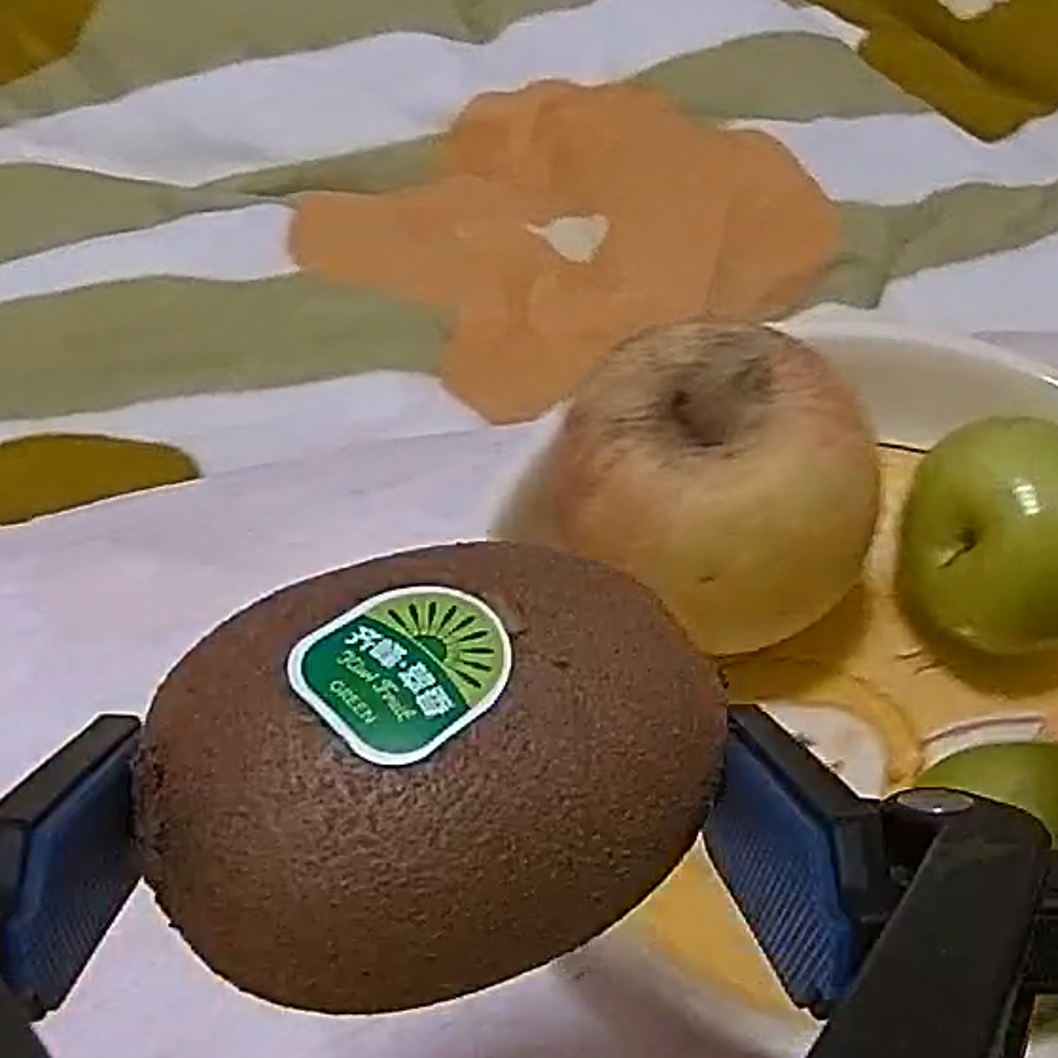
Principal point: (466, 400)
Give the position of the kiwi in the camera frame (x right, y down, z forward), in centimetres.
[-1.0, 4.1, 12.2]
